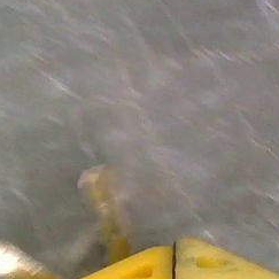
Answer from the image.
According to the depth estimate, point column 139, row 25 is 0.107 m from the camera.
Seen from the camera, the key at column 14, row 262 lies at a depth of 0.096 m.
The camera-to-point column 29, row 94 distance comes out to 0.100 m.
